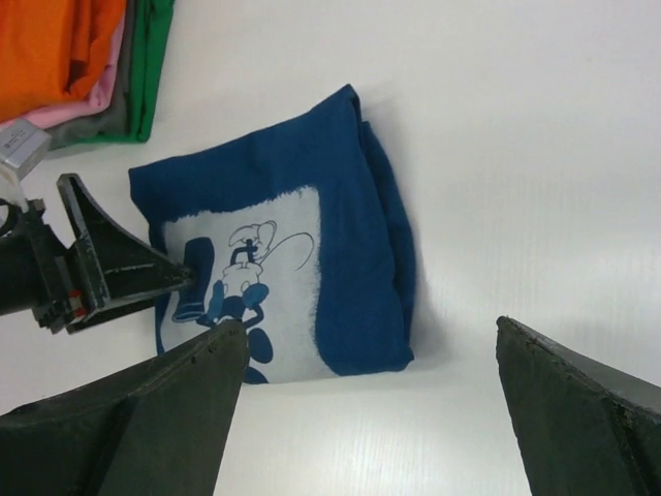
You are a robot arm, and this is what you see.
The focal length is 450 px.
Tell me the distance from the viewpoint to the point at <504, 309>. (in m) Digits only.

0.277

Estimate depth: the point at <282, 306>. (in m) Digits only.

0.321

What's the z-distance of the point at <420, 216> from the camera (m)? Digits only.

0.318

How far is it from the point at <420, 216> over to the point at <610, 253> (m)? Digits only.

0.125

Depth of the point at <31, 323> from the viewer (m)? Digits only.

0.598

